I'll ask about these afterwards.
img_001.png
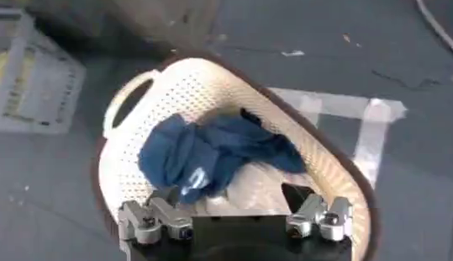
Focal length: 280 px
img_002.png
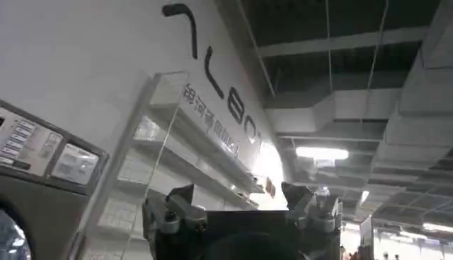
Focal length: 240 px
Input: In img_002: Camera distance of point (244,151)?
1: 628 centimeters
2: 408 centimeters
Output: 2: 408 centimeters
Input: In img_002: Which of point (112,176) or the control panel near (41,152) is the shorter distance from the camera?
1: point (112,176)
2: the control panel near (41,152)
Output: 2: the control panel near (41,152)
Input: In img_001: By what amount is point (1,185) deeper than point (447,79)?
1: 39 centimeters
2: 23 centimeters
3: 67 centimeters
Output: 1: 39 centimeters
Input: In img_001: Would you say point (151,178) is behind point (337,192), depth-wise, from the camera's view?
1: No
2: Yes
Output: 2: Yes
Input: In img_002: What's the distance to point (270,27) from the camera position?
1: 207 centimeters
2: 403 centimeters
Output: 2: 403 centimeters
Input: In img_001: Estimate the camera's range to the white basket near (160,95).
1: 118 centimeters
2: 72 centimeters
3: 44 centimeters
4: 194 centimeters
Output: 3: 44 centimeters
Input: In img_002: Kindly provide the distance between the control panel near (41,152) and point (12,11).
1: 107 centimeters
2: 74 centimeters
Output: 1: 107 centimeters
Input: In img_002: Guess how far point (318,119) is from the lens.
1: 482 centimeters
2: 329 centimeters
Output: 1: 482 centimeters
